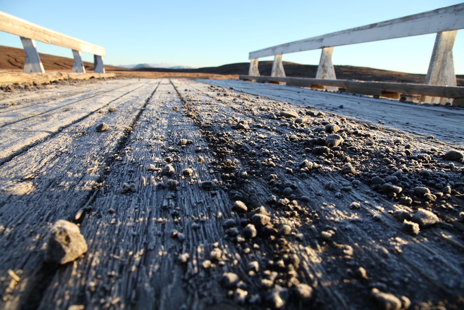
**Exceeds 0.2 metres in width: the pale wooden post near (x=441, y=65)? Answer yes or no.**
no

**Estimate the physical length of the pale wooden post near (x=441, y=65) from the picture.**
0.5 metres

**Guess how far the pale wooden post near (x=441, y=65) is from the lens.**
1.8 metres

